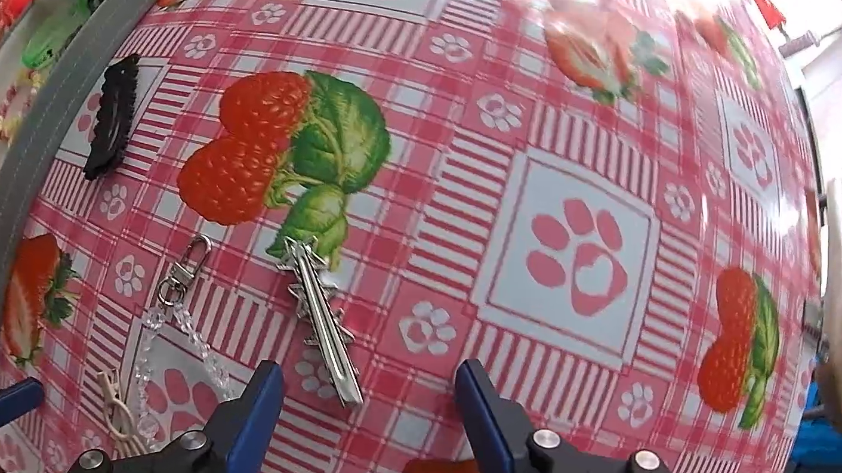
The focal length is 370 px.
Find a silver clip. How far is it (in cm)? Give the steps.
Pixel: (333, 338)
Opposite edges: (292, 238), (354, 406)
Size in pixels = sqrt((354 - 292)^2 + (406 - 238)^2) = 179 px
True size: about 6.3 cm
Depth = focal length * true size / size in pixels = 370 * 6.3 / 179 = 13.0 cm
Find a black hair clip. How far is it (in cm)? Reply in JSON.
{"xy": [117, 101], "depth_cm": 15.0}
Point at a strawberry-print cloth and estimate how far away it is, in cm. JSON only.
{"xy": [551, 217], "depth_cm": 12.9}
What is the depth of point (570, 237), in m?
0.127
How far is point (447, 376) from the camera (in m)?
0.125
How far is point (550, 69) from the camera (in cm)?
13.8
